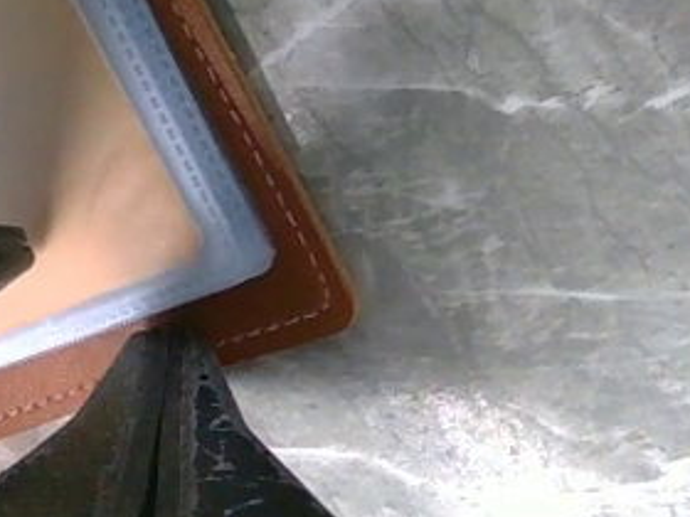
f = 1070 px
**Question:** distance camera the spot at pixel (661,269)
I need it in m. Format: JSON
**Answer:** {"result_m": 0.129}

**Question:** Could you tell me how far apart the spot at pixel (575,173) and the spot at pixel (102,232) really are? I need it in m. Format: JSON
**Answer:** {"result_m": 0.059}

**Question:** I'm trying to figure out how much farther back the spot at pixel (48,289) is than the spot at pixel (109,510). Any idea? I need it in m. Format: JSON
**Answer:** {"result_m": 0.056}

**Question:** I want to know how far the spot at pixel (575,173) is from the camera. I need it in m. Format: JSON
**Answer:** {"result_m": 0.127}

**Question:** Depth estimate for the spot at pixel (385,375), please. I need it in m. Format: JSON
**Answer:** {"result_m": 0.146}

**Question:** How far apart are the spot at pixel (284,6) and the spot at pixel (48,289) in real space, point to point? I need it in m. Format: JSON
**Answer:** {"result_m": 0.049}

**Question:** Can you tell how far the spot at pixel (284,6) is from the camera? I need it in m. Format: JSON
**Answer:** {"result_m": 0.127}

